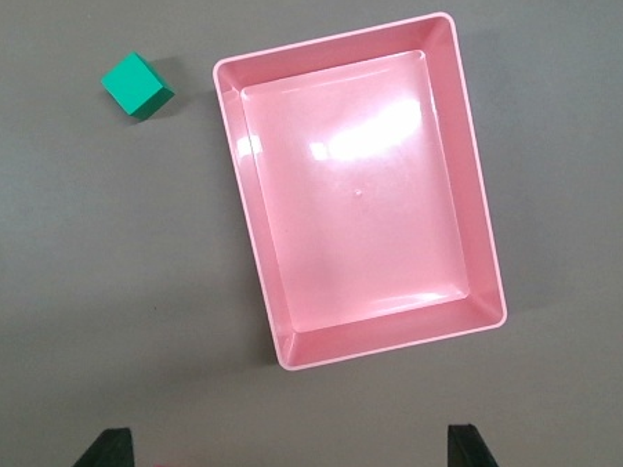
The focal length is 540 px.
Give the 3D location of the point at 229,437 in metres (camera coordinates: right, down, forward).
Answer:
(-0.101, 0.254, 0.665)

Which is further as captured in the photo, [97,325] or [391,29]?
[97,325]

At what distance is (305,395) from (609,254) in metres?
0.406

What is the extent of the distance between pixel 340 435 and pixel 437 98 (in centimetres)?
42.2

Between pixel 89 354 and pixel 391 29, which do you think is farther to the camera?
pixel 89 354

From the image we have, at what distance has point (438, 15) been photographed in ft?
1.678

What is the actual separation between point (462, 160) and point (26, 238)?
0.514 m

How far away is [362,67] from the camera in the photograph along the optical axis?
2.005 feet

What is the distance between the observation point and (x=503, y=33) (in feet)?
1.991

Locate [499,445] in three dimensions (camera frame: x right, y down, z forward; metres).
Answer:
(0.236, 0.266, 0.657)

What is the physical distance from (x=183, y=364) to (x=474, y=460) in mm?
577

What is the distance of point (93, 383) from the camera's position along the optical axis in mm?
661

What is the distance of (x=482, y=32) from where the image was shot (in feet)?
1.993

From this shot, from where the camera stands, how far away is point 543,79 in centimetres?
61.1

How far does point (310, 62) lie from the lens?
57.6 cm

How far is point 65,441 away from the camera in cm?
67.0

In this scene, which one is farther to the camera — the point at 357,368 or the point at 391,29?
the point at 357,368

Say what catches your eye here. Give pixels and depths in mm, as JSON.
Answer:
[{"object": "shallow pink plastic tray", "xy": [478, 239], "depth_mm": 570}]
